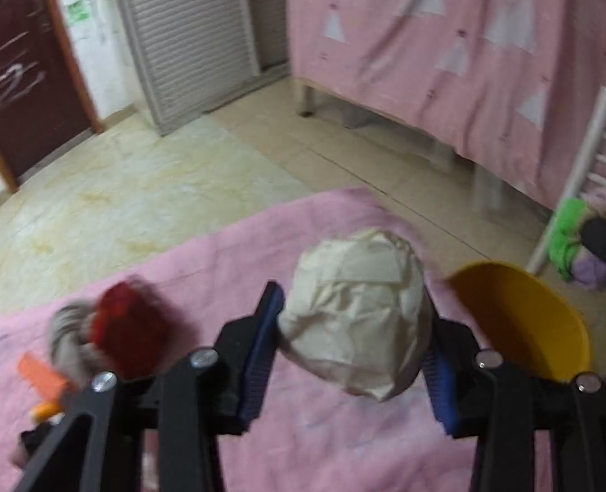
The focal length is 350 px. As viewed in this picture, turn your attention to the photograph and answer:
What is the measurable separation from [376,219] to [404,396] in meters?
0.17

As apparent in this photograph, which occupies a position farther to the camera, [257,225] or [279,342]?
[257,225]

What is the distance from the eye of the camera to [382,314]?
0.272ft

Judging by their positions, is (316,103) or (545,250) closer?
(545,250)

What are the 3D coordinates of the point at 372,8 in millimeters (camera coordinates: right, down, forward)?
(255, -952, 1136)

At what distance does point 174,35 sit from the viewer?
1609 millimetres

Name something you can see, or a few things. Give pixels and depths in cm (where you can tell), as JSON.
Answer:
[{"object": "pink-covered table", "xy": [341, 476], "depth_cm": 19.1}, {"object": "cream crumpled paper ball", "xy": [358, 307], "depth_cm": 8.4}, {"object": "door", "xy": [3, 37]}, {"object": "yellow bin", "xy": [526, 324], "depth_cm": 41.5}]

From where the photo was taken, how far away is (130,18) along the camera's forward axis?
4.512ft

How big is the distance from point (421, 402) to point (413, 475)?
0.180 feet

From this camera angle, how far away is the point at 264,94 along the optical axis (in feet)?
6.96

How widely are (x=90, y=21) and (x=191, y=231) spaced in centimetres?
169.9

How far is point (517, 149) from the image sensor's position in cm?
98.5

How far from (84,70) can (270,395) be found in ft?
8.31

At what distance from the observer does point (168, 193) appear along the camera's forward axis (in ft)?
5.26

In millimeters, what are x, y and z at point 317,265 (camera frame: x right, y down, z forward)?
(4, 5, 94)

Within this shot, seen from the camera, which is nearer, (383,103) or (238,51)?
(383,103)

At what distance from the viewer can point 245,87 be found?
2.13 meters

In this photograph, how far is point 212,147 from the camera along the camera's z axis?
180.4 cm
